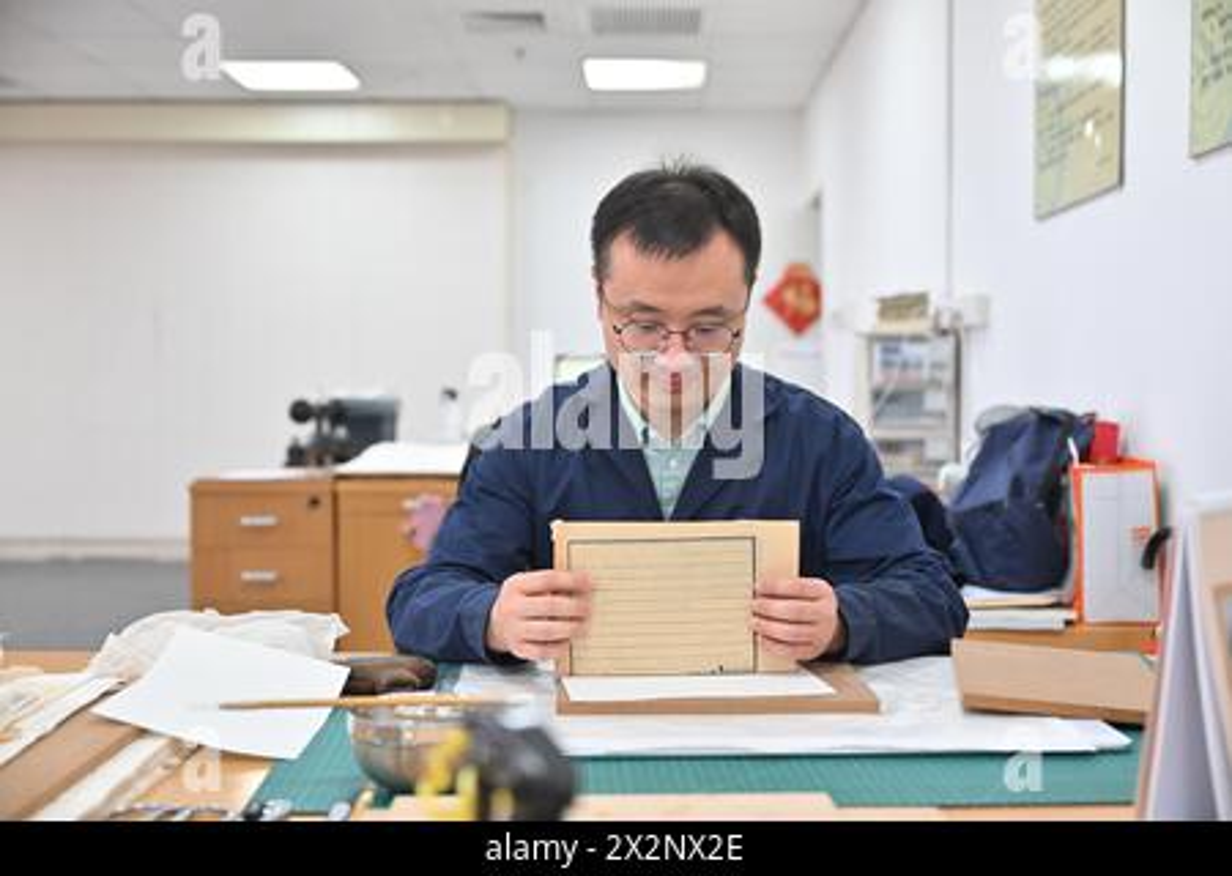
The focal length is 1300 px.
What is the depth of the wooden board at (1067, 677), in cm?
102.6
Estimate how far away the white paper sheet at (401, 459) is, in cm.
344.3
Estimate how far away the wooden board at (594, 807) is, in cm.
70.2
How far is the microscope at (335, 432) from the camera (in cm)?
385.4
